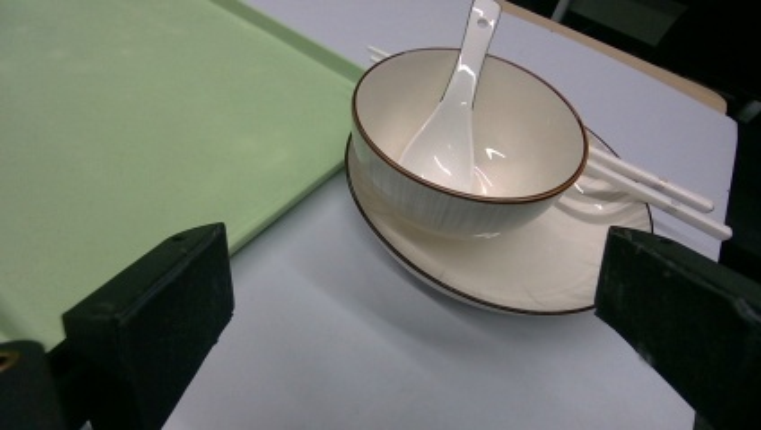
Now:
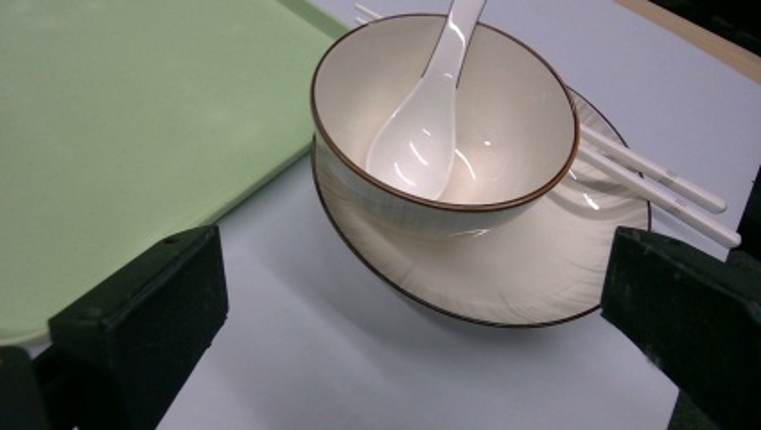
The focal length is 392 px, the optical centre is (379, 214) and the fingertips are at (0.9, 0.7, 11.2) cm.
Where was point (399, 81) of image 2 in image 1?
[420, 105]
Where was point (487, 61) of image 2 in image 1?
[498, 86]
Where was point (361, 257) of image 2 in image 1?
[402, 256]
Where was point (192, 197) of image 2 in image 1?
[230, 217]
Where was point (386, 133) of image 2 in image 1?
[413, 147]
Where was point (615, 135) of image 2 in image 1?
[608, 150]
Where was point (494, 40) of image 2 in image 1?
[502, 68]
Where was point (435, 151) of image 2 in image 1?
[456, 163]
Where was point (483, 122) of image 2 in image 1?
[498, 139]
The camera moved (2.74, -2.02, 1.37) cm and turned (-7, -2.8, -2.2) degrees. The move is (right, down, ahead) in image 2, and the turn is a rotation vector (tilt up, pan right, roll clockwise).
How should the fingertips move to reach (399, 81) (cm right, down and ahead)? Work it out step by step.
In image 1: (420, 105)
Lens distortion: small
Corrected for the turn = (420, 105) rotated by (7, 2.8, 2.2) degrees = (447, 53)
Disparity in x = 447 - 399 = 48 px
Pixels from centre = 447 - 379 = 68 px
Depth = (focal length * move right - pixels from centre * move ahead) / disparity = (392 * 2.74 - 68 * 1.37) / 48 = (1074.08 - 93.16) / 48 = 980.92 / 48 = 20.4 cm
Right of the camera = (x - centre x) * depth / focal length = (399 - 379) * 20.4 / 392 = 1.0 cm
Down from the camera = (y - centre y) * depth / focal length = (81 - 214) * 20.4 / 392 = -6.9 cm
From the fingertips = (right, down, depth) - fingertips = (1.0, -6.9, 20.4) - (0.9, 0.7, 11.2) = (0.1, -7.6, 9.2) cm
Between the fingers? no
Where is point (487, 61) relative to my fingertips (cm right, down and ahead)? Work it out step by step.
In image 1: (498, 86)
Lens distortion: small
Corrected for the turn = (498, 86) rotated by (7, 2.8, 2.2) degrees = (532, 33)
Disparity in x = 532 - 487 = 45 px
Pixels from centre = 532 - 379 = 153 px
Depth = (focal length * move right - pixels from centre * move ahead) / disparity = (392 * 2.74 - 153 * 1.37) / 45 = (1074.08 - 209.61) / 45 = 864.47 / 45 = 19.2 cm
Right of the camera = (x - centre x) * depth / focal length = (487 - 379) * 19.2 / 392 = 5.3 cm
Down from the camera = (y - centre y) * depth / focal length = (61 - 214) * 19.2 / 392 = -7.5 cm
From the fingertips = (right, down, depth) - fingertips = (5.3, -7.5, 19.2) - (0.9, 0.7, 11.2) = (4.4, -8.2, 8.0) cm
Between the fingers? no
